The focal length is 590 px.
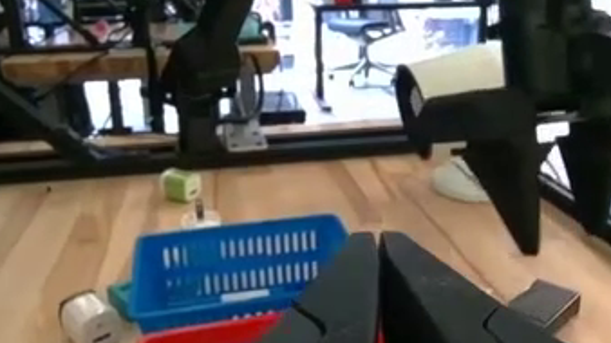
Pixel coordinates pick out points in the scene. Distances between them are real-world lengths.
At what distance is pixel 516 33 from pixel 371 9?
3822mm

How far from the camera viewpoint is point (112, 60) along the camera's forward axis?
1.64 metres

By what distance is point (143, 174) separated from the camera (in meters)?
0.73

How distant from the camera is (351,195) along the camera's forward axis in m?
0.65

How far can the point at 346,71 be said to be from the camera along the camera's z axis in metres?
4.09

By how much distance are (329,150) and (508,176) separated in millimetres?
440

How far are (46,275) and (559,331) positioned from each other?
1.345 feet

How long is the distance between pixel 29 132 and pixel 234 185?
251 mm

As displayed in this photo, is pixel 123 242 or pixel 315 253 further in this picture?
pixel 123 242

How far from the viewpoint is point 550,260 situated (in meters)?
0.50

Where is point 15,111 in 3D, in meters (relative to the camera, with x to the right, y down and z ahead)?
(-0.335, -0.070, 0.693)

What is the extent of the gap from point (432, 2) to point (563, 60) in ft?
12.98

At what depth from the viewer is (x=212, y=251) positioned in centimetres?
45.3

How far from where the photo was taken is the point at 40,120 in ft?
2.32

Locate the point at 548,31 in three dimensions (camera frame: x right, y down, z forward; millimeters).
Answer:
(143, -82, 338)

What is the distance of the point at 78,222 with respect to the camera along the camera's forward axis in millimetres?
604

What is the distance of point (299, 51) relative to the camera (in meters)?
4.15

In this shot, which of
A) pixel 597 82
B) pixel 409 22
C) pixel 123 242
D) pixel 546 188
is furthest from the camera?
pixel 409 22

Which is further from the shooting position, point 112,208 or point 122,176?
point 122,176

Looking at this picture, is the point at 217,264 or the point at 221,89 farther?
the point at 221,89

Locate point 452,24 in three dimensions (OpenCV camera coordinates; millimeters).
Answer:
(1043, -1043, 4111)

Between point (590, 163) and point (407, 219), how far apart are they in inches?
8.84

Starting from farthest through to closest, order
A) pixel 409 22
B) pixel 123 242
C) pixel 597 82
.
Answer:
1. pixel 409 22
2. pixel 123 242
3. pixel 597 82
